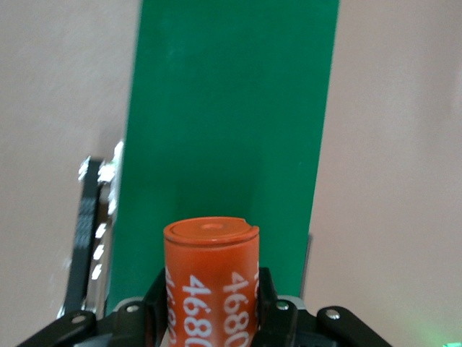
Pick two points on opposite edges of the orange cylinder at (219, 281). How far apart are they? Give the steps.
Actual size ≈ 4.1 cm
Edges: (166, 281), (258, 281)
Size in the image = 258 - 166 = 92 px
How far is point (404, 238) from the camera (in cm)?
36.5
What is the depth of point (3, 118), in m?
0.219
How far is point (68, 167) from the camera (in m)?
0.235
